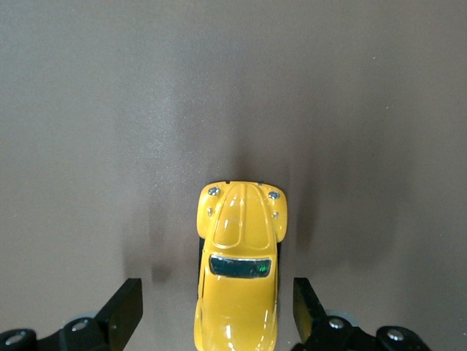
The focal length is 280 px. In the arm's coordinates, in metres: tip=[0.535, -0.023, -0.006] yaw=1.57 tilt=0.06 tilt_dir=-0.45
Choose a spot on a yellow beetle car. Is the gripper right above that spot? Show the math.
Yellow beetle car: at (237, 271)
Where the gripper would land: (218, 285)
Offset right in the picture ≈ 0.013 m
Offset up in the picture ≈ 0.024 m
Picture right, in the arm's axes = (cos(yaw), sin(yaw)) = (cos(1.57), sin(1.57)) = (0.001, 1.000)
Picture up, in the arm's axes = (-sin(yaw), cos(yaw)) = (-1.000, 0.001)
Move = offset right · picture right + offset up · picture up = 0.013 · (0.001, 1.000) + 0.024 · (-1.000, 0.001) = (-0.024, 0.013) m
Target = tip + move = (0.535, -0.023) + (-0.024, 0.013) = (0.511, -0.010) m
Length of the move = √((-0.024)² + 0.013²) = 0.027 m
Lined up (within 0.02 m)? 0.027 ≥ 0.02, so no
